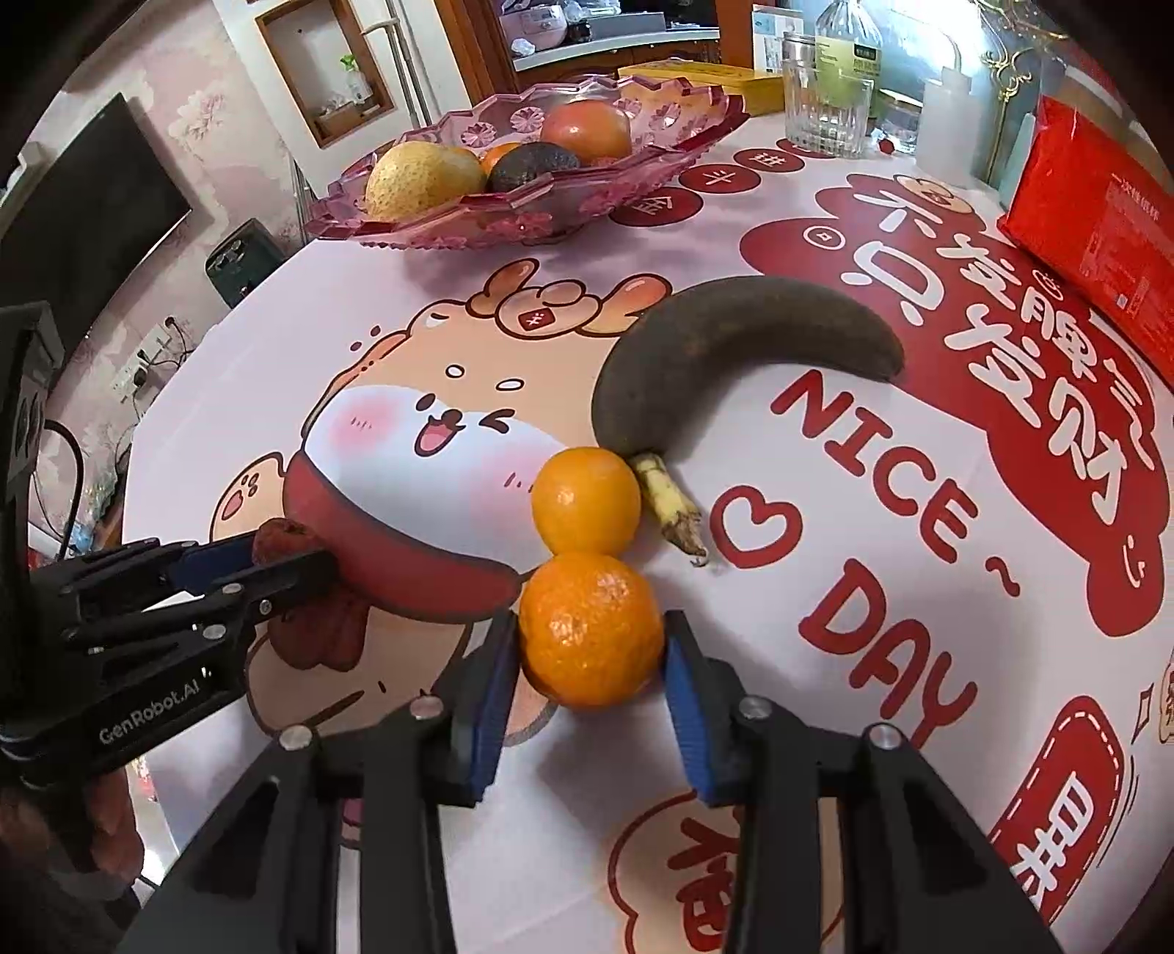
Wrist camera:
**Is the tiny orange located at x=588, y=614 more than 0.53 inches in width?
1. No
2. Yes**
2

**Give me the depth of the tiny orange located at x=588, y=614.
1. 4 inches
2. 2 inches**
1

